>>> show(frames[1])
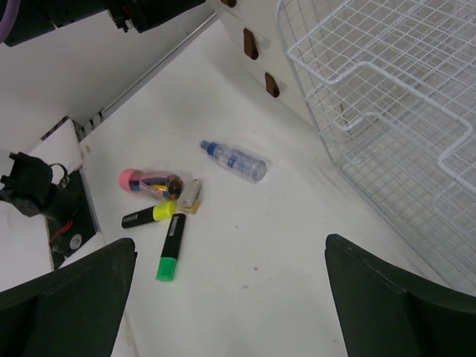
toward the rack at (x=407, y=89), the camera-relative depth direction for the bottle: closer
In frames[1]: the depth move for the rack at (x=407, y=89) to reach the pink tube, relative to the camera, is farther
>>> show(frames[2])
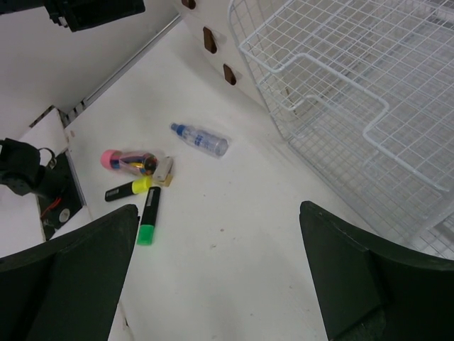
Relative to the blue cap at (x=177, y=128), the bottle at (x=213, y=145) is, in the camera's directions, 7.0 cm to the right, 3.6 cm down and 4.2 cm back.
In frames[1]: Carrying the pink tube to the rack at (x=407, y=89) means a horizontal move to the right in the frame.
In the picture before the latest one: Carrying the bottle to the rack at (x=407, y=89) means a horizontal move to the right in the frame.
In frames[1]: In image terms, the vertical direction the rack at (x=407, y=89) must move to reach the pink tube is down.
